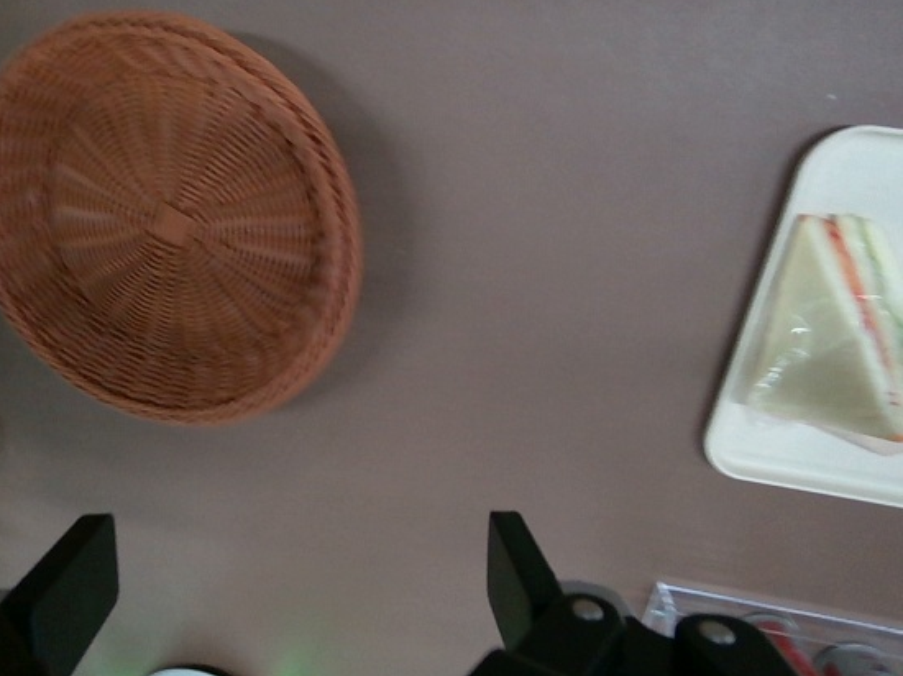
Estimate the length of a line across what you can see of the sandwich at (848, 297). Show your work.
Physical size ≈ 15.4 cm
Endpoints: (822, 426), (865, 219)
Apparent size = √((865 - 822)² + (426 - 219)²) = 211 px
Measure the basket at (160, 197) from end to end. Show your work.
Physical size ≈ 28.8 cm
Endpoints: (8, 63), (317, 372)
Apparent size = √((317 - 8)² + (372 - 63)²) = 437 px
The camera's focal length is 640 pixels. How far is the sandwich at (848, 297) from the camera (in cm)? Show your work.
Distance from the camera = focal length · physical size / apparent size = 640 · 15.4 / 211 = 46.7 cm
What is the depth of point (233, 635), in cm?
64.0
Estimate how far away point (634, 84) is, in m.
0.41
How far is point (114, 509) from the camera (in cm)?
60.7
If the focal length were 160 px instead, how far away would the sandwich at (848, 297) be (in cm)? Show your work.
Distance from the camera = focal length · physical size / apparent size = 160 · 15.4 / 211 = 11.7 cm
